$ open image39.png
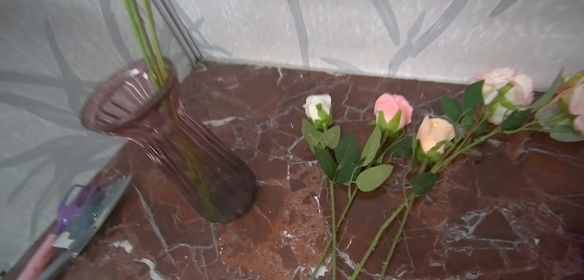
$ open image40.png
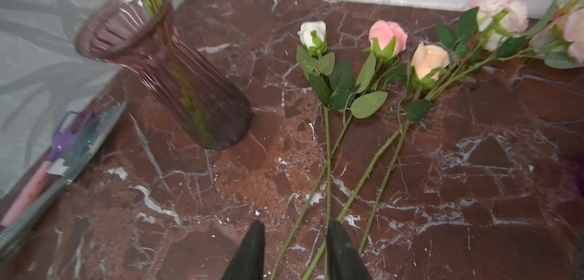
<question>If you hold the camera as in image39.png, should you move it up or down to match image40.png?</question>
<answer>down</answer>
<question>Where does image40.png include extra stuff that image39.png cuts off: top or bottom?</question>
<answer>bottom</answer>
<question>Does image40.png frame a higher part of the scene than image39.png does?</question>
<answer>no</answer>
